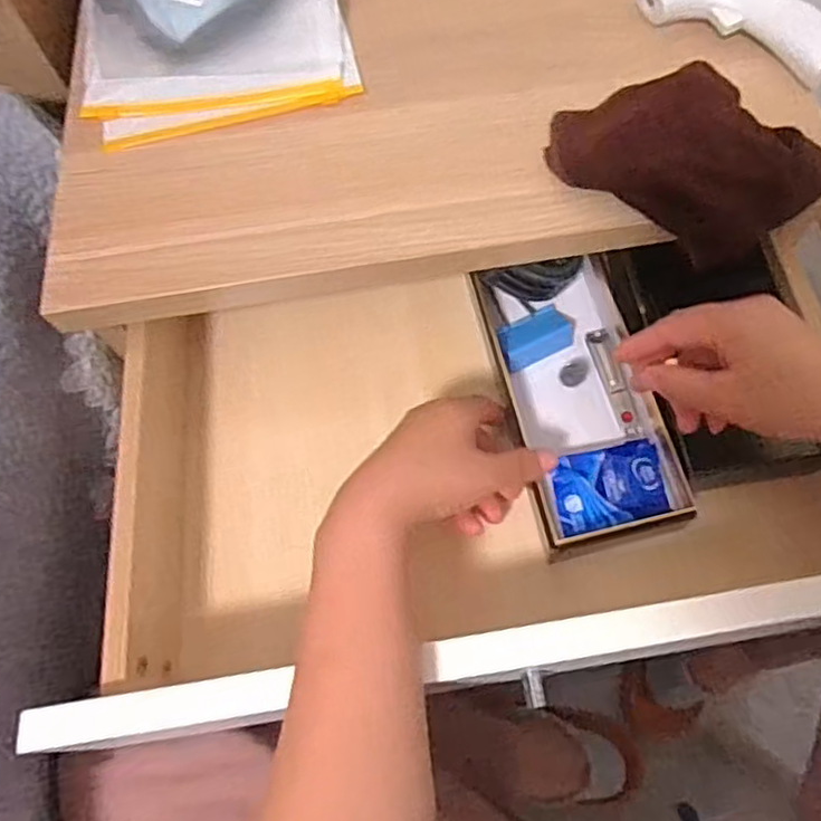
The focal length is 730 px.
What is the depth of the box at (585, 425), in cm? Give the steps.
Edge pixels: (546, 262), (624, 535)
Physical span ≈ 19.1 cm
Span in pixels = √((624 − 546)² + (535 − 262)²) = 284 px
Distance from the camera = focal length × physical span ÷ span in pixels = 730 × 19.1 ÷ 284 = 49.1 cm
